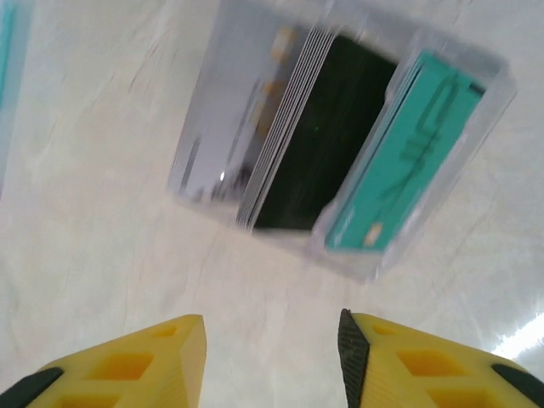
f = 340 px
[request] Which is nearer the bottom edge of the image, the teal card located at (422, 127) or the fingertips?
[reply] the fingertips
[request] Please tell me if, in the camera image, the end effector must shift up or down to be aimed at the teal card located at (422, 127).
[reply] up
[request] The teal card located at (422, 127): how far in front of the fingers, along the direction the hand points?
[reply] 69 millimeters
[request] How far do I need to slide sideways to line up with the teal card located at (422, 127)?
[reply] 61 millimeters to the right
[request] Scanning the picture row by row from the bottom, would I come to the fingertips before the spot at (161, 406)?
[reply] no
